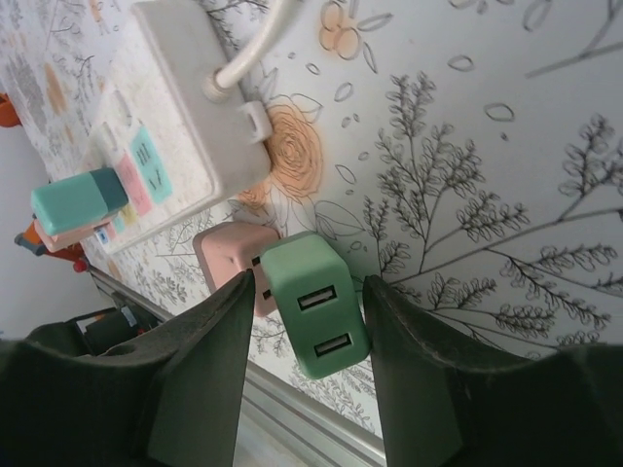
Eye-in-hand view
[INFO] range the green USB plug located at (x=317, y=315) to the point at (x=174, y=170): 9.2 cm
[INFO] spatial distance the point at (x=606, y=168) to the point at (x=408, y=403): 6.5 cm
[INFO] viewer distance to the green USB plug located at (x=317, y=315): 13.1 cm
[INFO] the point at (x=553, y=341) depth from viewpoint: 10.4 cm
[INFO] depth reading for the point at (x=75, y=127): 39.6 cm
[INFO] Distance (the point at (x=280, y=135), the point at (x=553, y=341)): 11.6 cm
